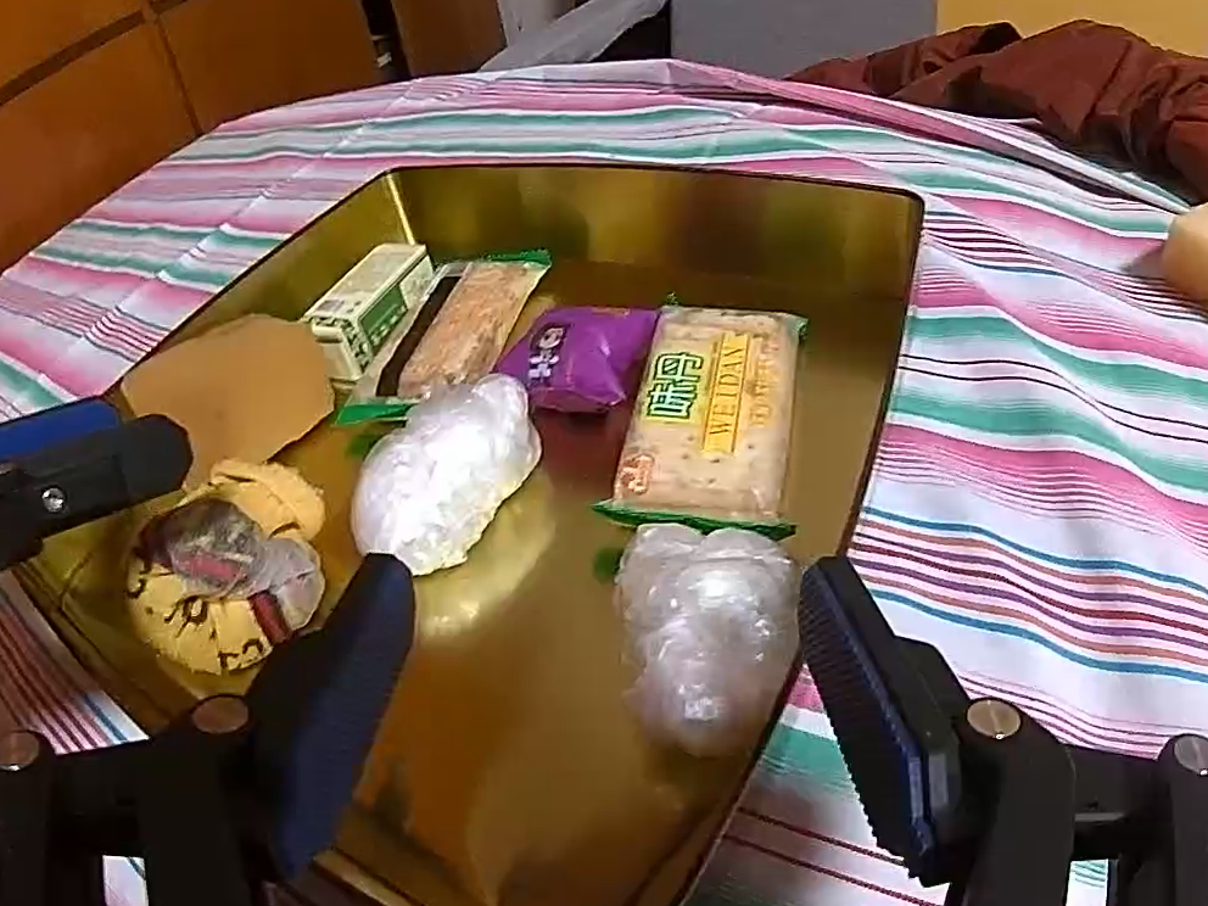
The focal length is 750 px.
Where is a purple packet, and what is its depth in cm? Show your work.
Location: (577, 359)
Endpoints: (502, 356), (642, 362)
Span in pixels = sqrt((642 - 502)^2 + (362 - 356)^2) = 140 px
True span: about 5.1 cm
Depth = focal length * true span / span in pixels = 750 * 5.1 / 140 = 27.3 cm
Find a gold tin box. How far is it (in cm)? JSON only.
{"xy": [516, 822], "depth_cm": 16.6}
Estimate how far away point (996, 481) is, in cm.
21.7
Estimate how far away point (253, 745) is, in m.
0.070
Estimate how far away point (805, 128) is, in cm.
43.9
